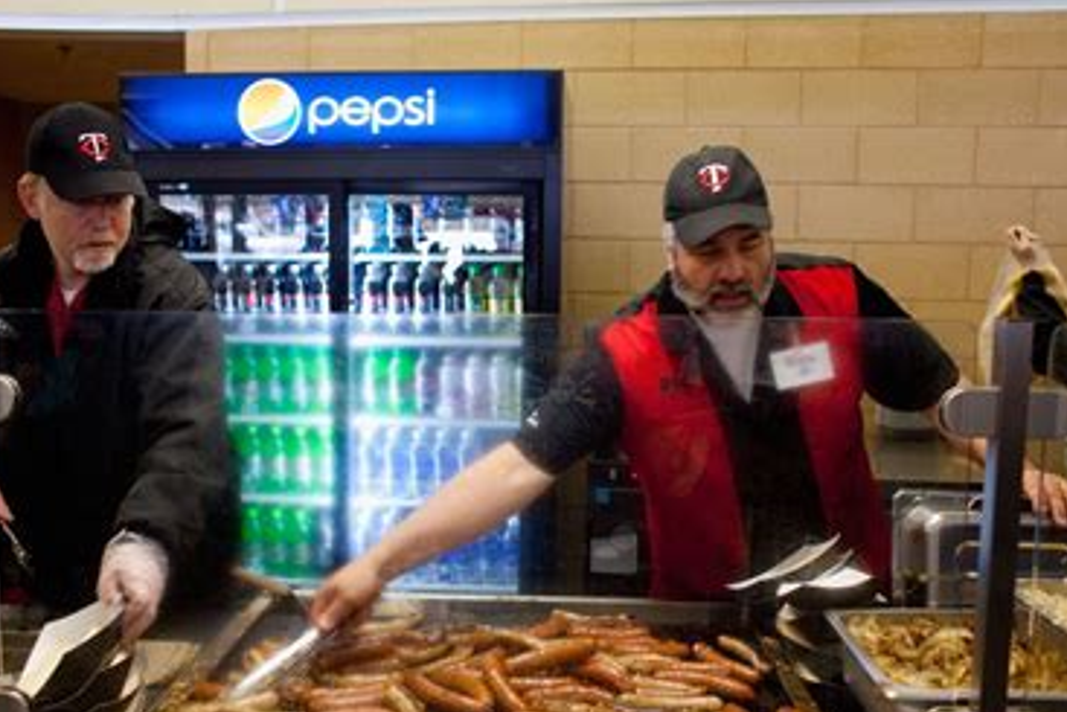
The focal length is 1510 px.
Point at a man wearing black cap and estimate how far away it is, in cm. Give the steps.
Location: (707, 408)
Edge pixels: (318, 594), (905, 315)
Span in pixels = sqrt((905 - 318)**2 + (594 - 315)**2) = 650 px
True span ~ 100.7 cm
Depth = focal length * true span / span in pixels = 1510 * 100.7 / 650 = 233.9 cm
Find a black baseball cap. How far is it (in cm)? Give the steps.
Location: (82, 152)
Edge pixels: (33, 123), (146, 193)
Span in pixels = sqrt((146 - 33)**2 + (193 - 123)**2) = 133 px
True span ~ 23.3 cm
Depth = focal length * true span / span in pixels = 1510 * 23.3 / 133 = 264.5 cm
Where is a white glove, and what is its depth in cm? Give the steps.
Location: (132, 579)
Edge pixels: (126, 530), (135, 637)
Span in pixels = sqrt((135 - 126)**2 + (637 - 530)**2) = 107 px
True span ~ 15.6 cm
Depth = focal length * true span / span in pixels = 1510 * 15.6 / 107 = 220.1 cm
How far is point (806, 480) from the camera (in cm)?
228.6
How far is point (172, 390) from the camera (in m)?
2.205
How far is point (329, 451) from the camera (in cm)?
229.5
